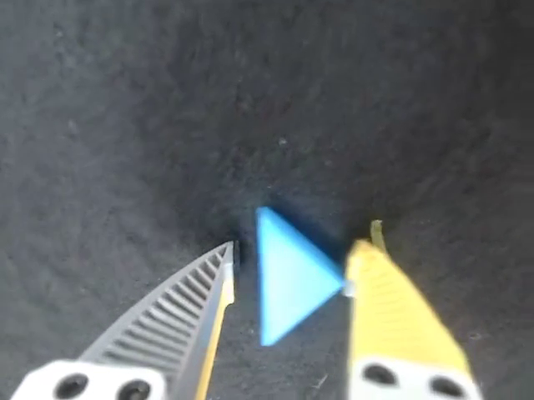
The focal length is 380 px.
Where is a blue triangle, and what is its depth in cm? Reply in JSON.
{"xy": [292, 279], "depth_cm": 11.3}
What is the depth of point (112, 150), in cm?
9.6
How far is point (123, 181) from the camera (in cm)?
10.0
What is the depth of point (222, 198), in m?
0.108
